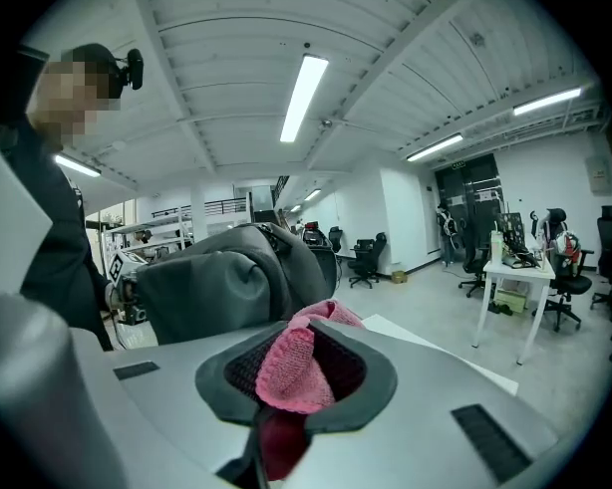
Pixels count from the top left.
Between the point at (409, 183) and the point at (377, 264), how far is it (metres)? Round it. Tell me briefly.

It comes to 2.2 m.

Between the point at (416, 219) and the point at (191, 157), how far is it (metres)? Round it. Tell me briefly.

It comes to 5.1 m.

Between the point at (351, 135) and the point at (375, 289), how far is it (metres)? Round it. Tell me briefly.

It comes to 3.0 m.

